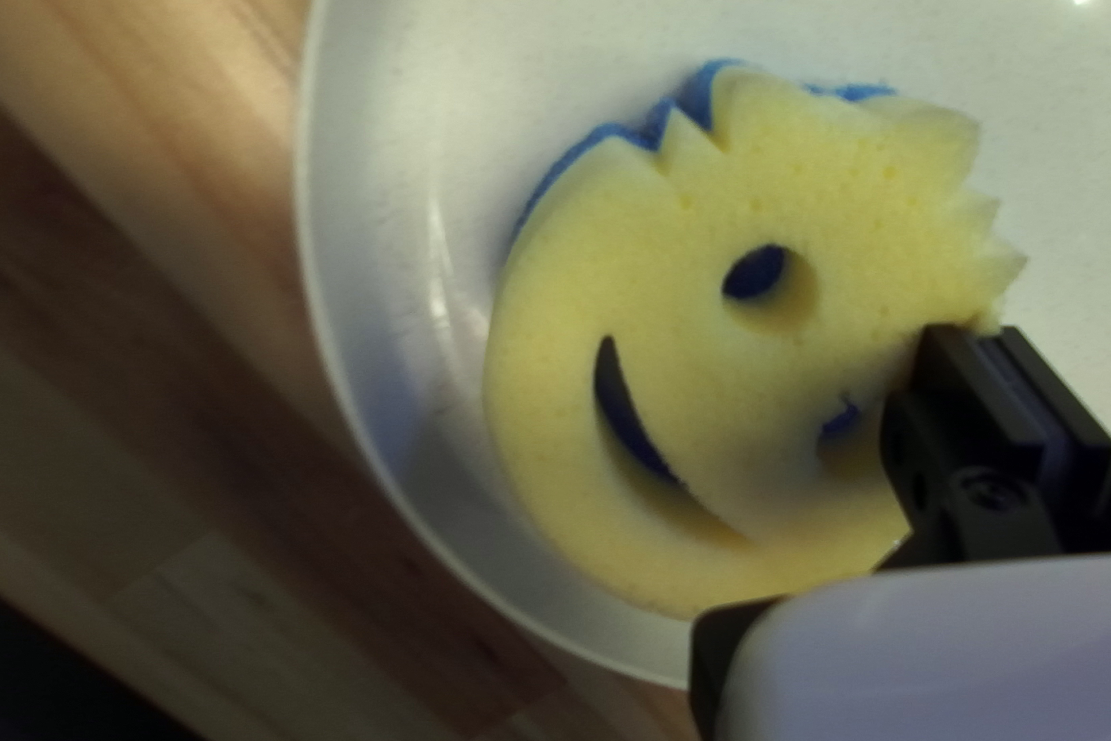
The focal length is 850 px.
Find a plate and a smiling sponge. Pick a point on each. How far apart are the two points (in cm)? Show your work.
Plate: pixel (390, 156), depth ≈ 16.0 cm
Smiling sponge: pixel (677, 232), depth ≈ 14.8 cm
Difference in the image plane ≈ 5.6 cm
Depth difference = 16.0 − 14.8 = 1.2 cm
Total distance = √(difference in the image plane² + depth difference²) = √(5.6² + 1.2²) = 5.7 cm
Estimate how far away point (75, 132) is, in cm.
15.4
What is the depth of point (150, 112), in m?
0.155
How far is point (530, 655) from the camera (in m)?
0.229
